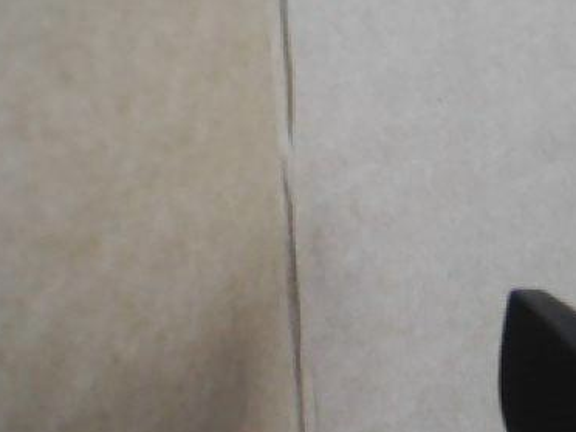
jaw alignment to the board seen at 511,58 = Right by 54 mm / up by 33 mm.
fingers to the board seen at 511,58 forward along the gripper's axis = 62 mm.
